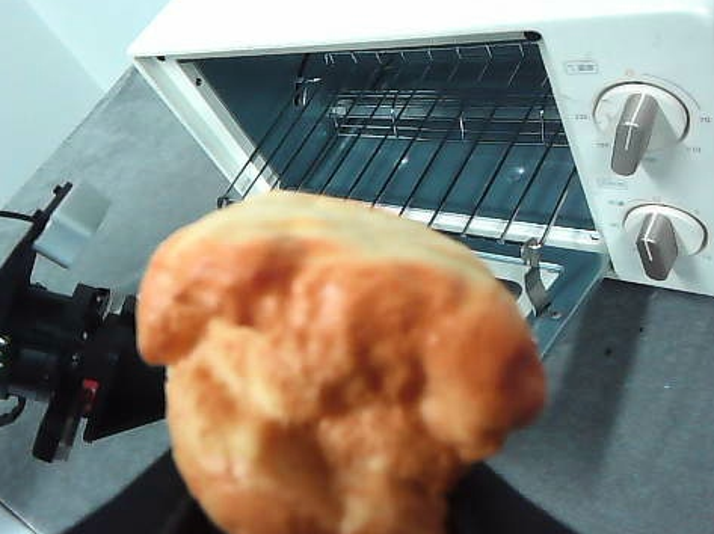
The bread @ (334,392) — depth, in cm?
7.5 cm

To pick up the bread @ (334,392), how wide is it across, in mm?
46 mm

